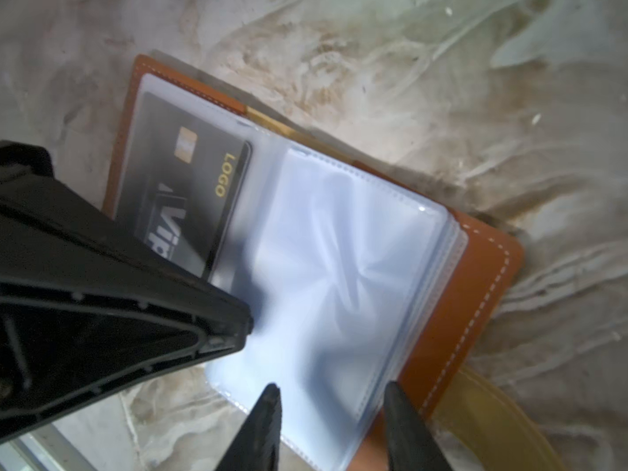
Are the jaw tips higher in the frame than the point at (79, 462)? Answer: Yes.
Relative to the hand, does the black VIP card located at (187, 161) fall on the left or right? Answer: Left.
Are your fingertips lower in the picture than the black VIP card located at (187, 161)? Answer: Yes.
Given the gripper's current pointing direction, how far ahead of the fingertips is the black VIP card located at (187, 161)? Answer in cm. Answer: 5.3 centimeters.
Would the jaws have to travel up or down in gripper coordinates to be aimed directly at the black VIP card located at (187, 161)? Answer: Up.
